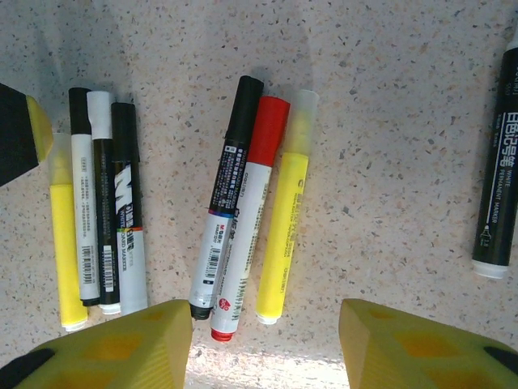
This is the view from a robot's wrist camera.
<question>depth of the yellow highlighter at (303, 111)
(Unit: cm) Roughly is fine.</question>
<answer>18 cm</answer>
<question>What's your best estimate of how long the yellow highlighter at (303, 111) is? (Unit: cm) Roughly is fine.</question>
<answer>13 cm</answer>
<question>From the yellow highlighter at (303, 111), how far is the black marker at (99, 100)? (Unit: cm) Roughly is fine.</question>
<answer>13 cm</answer>
